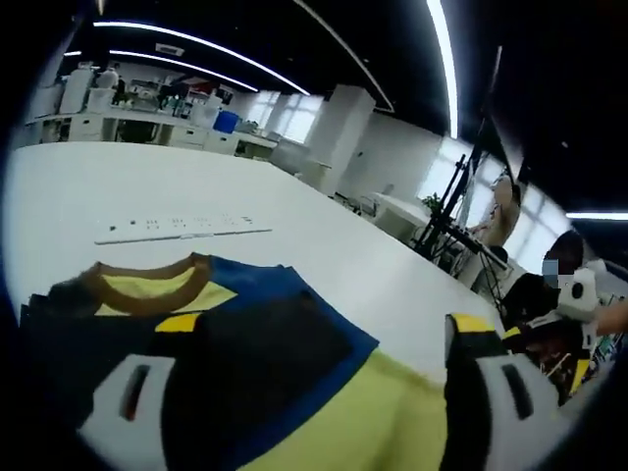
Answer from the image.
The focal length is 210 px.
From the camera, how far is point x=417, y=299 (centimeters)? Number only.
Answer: 34.2
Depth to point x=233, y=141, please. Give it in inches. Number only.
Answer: 78.2
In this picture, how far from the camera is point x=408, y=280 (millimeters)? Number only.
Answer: 407
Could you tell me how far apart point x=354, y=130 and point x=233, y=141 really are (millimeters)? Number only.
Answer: 2866
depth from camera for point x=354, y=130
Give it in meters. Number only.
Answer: 4.014
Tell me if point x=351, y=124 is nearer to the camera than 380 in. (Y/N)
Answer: Y
